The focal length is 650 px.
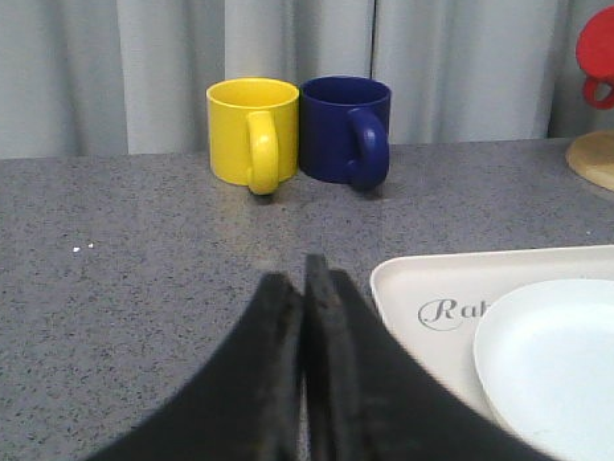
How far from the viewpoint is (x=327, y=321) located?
0.330 feet

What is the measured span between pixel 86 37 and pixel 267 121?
225 millimetres

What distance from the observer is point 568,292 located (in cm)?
44.4

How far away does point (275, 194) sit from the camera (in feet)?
1.97

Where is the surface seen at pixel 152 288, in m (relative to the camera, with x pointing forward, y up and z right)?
(0.471, -0.041, -0.111)

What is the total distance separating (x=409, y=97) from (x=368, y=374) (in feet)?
2.06

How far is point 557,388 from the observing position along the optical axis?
38.9 cm

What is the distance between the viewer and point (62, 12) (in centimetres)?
62.3

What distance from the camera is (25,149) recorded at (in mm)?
664

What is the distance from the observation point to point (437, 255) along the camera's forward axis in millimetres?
514

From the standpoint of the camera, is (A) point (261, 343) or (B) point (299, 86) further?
(B) point (299, 86)

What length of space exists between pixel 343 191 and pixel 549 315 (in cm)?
22.9

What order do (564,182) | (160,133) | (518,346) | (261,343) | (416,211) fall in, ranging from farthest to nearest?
(160,133) → (564,182) → (416,211) → (518,346) → (261,343)

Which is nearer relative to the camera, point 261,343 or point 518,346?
point 261,343

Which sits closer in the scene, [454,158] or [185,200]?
[185,200]

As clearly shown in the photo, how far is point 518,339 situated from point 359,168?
0.22 meters

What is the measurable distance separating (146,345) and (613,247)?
34.7 centimetres

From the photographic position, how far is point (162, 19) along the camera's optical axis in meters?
0.62

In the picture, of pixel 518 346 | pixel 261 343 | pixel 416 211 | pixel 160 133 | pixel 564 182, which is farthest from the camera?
pixel 160 133

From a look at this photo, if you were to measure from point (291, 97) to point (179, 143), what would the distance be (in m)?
0.14

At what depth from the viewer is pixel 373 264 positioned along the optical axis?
1.640ft

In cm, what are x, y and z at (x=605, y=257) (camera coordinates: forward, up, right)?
(50.1, -2.0, 22.6)

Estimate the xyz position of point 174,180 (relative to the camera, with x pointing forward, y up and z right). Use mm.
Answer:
(621, 48, -128)
